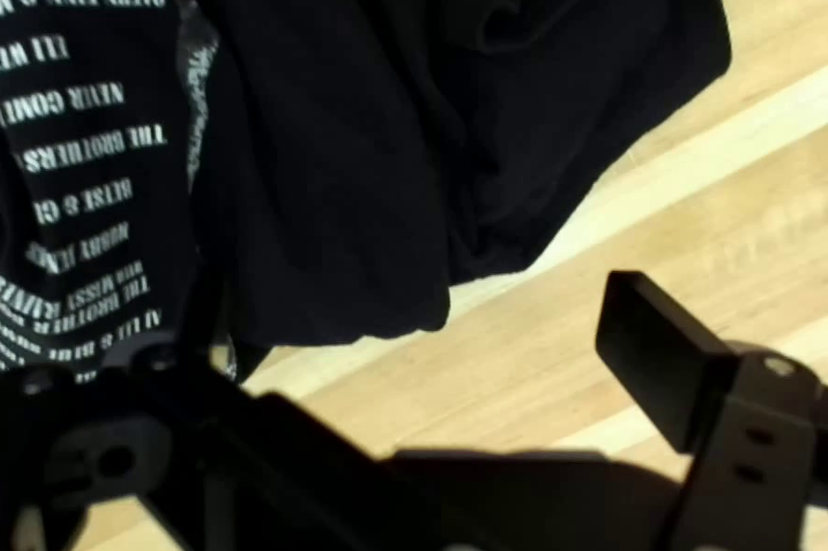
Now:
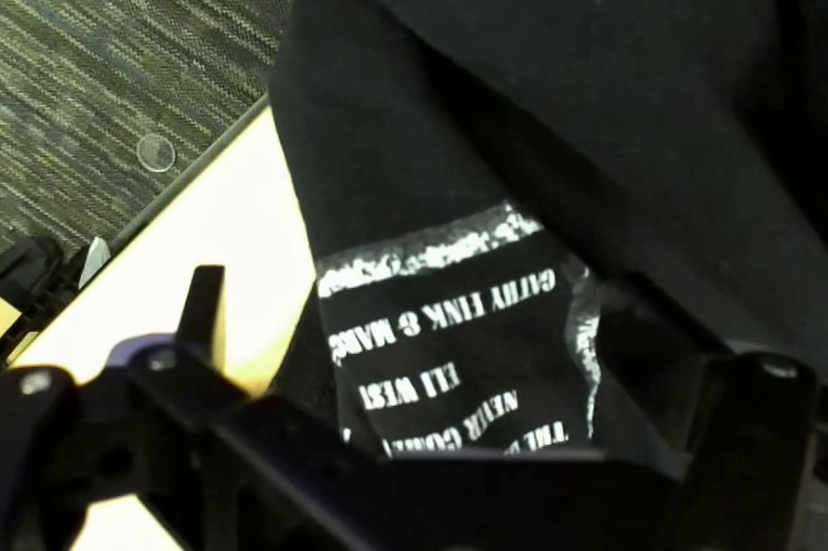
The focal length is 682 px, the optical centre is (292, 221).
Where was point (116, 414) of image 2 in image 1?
on the gripper
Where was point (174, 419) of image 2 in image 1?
on the gripper
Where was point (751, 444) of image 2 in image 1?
on the gripper
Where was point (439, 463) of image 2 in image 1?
on the gripper
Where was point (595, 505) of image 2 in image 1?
on the gripper
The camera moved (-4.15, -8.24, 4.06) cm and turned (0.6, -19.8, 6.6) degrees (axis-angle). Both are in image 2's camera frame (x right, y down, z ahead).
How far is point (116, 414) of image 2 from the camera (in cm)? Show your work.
Same point in image 1: it moves with the camera, so can't triangulate
Depth ≈ 10.9 cm
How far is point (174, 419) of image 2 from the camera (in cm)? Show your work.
Same point in image 1: it moves with the camera, so can't triangulate
Depth ≈ 10.0 cm
